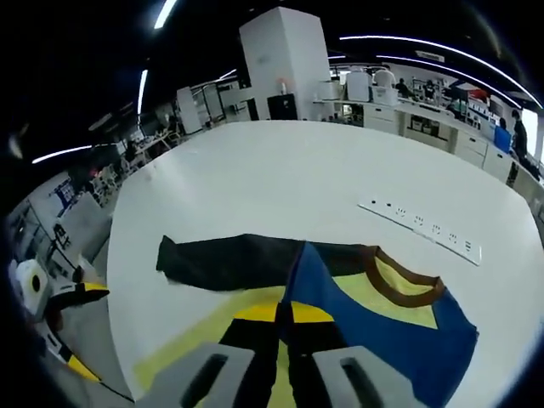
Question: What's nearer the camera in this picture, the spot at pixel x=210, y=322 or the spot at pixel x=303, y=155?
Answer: spot at pixel x=210, y=322

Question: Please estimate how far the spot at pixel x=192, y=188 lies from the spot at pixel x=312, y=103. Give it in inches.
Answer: 95.9

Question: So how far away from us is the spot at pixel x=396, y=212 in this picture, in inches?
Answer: 12.0

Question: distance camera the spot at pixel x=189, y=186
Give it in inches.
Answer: 21.9

